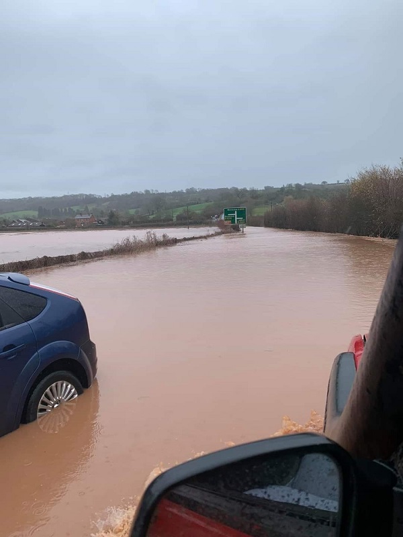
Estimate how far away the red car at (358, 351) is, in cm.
303.0
